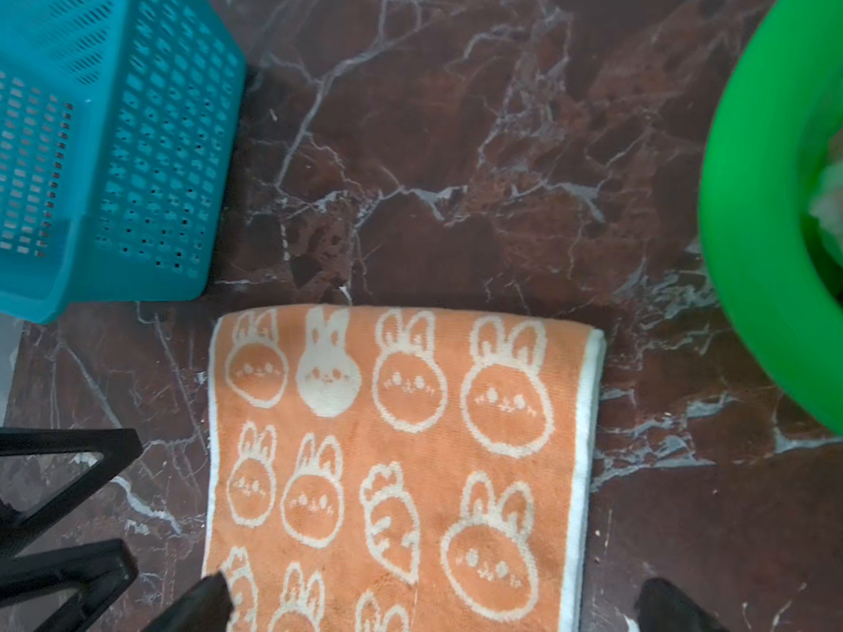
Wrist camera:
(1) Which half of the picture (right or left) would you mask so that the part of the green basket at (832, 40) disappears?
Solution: Right.
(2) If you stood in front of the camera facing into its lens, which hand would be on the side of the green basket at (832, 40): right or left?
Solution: Left.
